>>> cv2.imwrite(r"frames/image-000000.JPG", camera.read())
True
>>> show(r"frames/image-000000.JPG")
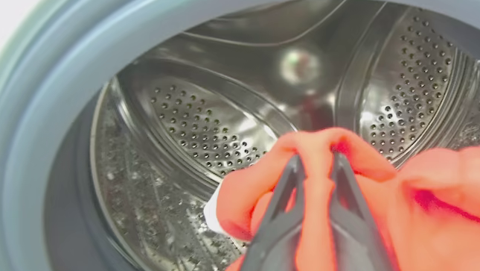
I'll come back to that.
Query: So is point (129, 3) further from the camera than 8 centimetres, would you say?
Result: yes
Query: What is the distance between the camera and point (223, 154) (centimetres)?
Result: Looks like 60.5 centimetres.
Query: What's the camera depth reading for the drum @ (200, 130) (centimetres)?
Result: The drum @ (200, 130) sits about 60.4 centimetres away.
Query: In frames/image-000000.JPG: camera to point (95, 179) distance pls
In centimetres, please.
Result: Around 28.2 centimetres.
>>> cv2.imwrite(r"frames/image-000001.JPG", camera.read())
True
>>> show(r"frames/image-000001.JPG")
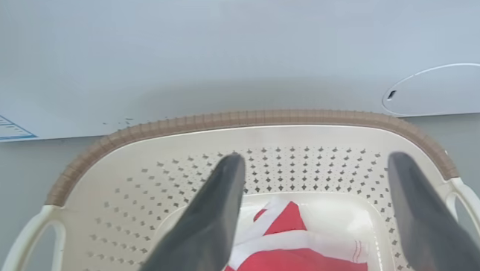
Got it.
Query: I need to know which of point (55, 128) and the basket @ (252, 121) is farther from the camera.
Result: Looks like point (55, 128).
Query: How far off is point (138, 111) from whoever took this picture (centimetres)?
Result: I'd estimate 39.0 centimetres.
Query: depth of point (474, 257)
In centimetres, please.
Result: 6.1 centimetres from the camera.
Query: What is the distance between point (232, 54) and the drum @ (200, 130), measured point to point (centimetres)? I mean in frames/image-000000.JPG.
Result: approx 13.6 centimetres
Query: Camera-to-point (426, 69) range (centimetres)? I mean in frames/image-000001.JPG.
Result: The camera is 30.4 centimetres from point (426, 69).
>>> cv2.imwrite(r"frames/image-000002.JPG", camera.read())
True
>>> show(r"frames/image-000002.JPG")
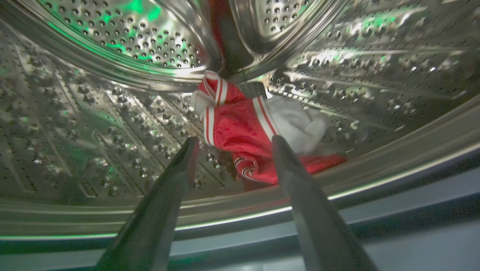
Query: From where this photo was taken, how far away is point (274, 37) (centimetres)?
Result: Estimated at 35.0 centimetres.
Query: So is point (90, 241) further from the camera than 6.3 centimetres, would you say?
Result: yes
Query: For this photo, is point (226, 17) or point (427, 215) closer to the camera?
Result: I'd say point (427, 215).
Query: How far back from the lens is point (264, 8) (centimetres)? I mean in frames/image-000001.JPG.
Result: Around 24.8 centimetres.
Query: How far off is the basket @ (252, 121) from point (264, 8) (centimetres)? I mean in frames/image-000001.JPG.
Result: That's roughly 9.2 centimetres.
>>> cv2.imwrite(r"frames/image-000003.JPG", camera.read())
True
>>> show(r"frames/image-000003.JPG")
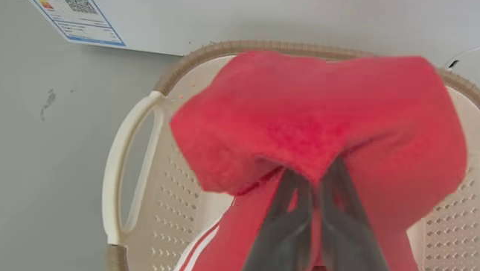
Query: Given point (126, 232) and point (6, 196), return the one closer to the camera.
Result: Point (126, 232) is in front.
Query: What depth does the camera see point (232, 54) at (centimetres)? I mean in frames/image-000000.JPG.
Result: Maybe 53.1 centimetres.
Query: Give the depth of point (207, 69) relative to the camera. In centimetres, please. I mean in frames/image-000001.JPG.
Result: Close to 31.7 centimetres.
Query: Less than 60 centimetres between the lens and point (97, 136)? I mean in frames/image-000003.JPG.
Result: yes
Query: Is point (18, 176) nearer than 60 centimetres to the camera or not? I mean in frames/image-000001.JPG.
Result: yes
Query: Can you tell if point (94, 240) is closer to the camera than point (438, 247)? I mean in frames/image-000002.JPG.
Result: no
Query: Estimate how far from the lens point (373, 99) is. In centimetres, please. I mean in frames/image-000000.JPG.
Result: I'd estimate 54.7 centimetres.
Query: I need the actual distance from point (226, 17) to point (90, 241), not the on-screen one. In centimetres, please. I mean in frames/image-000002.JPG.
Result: 34.3 centimetres or so.
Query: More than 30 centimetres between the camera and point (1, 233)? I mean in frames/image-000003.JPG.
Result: yes
